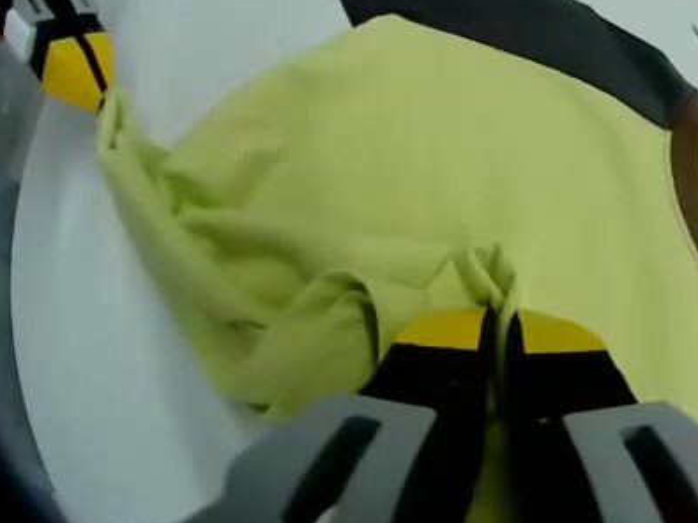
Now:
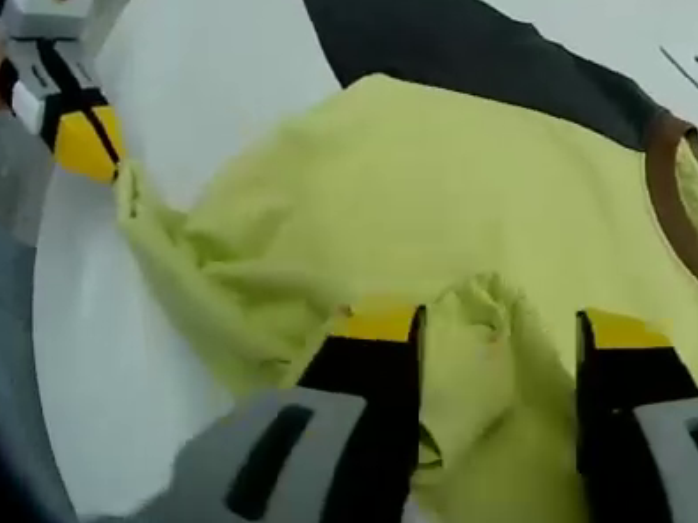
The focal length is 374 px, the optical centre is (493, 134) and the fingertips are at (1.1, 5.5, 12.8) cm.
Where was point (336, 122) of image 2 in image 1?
[343, 62]
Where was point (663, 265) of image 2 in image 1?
[681, 257]
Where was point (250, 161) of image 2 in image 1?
[244, 98]
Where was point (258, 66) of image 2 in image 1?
[267, 2]
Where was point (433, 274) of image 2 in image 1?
[434, 239]
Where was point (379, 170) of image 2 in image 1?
[384, 118]
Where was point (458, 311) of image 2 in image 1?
[457, 286]
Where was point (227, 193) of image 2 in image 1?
[214, 132]
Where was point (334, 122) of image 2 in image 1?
[341, 62]
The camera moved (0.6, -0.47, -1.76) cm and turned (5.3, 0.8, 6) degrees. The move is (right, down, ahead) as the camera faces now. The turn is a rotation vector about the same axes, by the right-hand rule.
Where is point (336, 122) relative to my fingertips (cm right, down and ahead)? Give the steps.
Match in image 1: (343, 62)
Lens distortion: small
Corrected for the turn = (343, 62) rotated by (-5.3, -0.8, -6) degrees = (334, 113)
Parallax in y = 113 − 122 = -9 px, too small to triangulate
Depth by eye ≈ 19.1 cm
Right of the camera ≈ -8.6 cm
Down from the camera ≈ -0.6 cm
Offset = (right, down, depth) − fingertips = (-8.6, -0.6, 19.1) − (1.1, 5.5, 12.8) = (-9.7, -6.1, 6.3) cm
Between the fingers? no
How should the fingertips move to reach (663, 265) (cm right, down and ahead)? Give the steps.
Match in image 1: (681, 257)
Lens distortion: too large to triangulate
Depth by eye ≈ 16.6 cm
Right of the camera ≈ 8.5 cm
Down from the camera ≈ 6.6 cm
Offset = (right, down, depth) − fingertips = (8.5, 6.6, 16.6) − (1.1, 5.5, 12.8) = (7.4, 1.1, 3.8) cm
Between the fingers? no
